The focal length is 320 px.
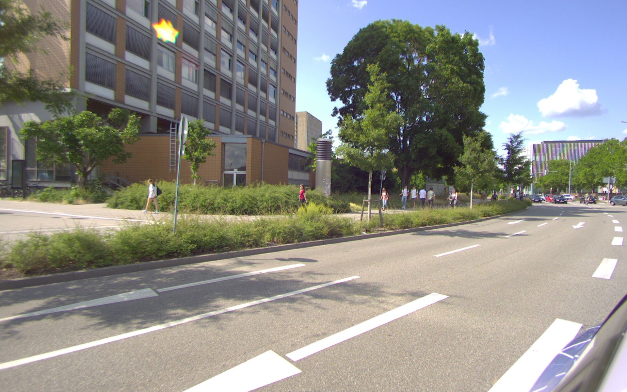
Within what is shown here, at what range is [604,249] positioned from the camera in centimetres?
901

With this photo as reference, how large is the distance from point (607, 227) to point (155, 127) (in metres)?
36.9

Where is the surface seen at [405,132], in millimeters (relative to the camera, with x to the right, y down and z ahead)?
(8937, -5310, 30057)

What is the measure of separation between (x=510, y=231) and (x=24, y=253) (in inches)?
600

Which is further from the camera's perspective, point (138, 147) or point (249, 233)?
point (138, 147)

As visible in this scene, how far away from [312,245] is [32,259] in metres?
6.09

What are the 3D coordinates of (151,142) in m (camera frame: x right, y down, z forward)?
(-12.77, -3.83, 26.16)

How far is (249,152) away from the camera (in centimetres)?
2429

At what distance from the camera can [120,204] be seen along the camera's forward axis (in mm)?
18021

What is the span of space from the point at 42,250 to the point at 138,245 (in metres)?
1.54

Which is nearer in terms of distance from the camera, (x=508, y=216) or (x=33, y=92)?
(x=33, y=92)

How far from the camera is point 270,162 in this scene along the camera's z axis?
27012 millimetres

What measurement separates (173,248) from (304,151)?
2714 cm

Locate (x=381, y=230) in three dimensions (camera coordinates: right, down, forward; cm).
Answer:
(269, 137, 1204)

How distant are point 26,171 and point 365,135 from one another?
27753 millimetres

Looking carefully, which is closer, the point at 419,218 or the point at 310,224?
the point at 310,224

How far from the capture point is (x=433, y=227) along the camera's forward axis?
14.4 metres

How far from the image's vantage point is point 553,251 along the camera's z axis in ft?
28.3

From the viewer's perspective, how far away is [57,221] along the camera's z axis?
38.1ft

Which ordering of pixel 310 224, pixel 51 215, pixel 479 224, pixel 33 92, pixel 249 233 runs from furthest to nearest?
1. pixel 479 224
2. pixel 51 215
3. pixel 310 224
4. pixel 249 233
5. pixel 33 92

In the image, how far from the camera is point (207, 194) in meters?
16.8

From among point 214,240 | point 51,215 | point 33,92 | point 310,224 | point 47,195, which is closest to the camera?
point 33,92

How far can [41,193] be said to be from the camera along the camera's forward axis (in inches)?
802
